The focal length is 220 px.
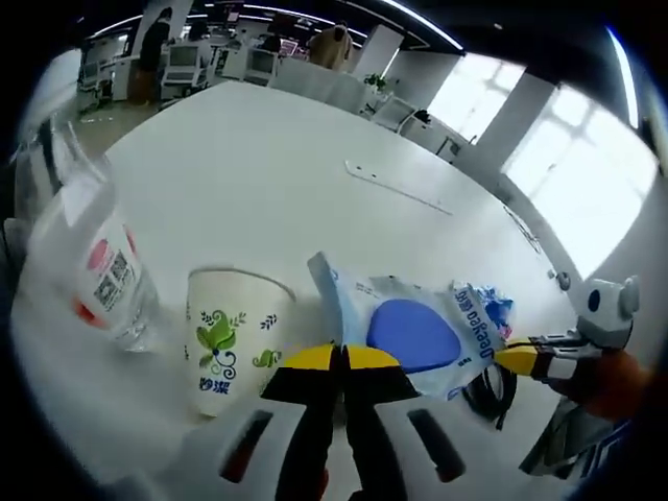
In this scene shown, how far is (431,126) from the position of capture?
2914 millimetres

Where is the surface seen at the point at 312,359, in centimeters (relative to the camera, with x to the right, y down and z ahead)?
(-1.3, 5.1, 9.2)

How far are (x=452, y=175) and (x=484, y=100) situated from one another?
3179 millimetres

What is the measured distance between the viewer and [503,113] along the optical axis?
6.504 feet

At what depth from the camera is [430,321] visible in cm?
17.8

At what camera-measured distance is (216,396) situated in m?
0.07

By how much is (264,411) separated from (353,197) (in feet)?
1.03

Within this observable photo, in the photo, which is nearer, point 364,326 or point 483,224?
point 364,326

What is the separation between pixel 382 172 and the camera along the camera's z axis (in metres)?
0.46

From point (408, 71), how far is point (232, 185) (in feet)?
20.33

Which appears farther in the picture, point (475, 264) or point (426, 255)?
point (475, 264)

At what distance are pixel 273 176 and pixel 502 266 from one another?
565mm

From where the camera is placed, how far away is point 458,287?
30.0cm

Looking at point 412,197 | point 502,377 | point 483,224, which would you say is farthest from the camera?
point 483,224

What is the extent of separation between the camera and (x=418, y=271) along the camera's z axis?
0.28m

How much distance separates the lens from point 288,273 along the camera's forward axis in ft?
0.66

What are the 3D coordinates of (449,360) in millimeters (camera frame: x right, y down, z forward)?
(96, 99, 159)

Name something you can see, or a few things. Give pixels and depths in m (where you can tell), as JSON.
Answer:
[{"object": "red-and-white label", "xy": [92, 273]}, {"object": "paper cup", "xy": [232, 334], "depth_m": 0.091}]
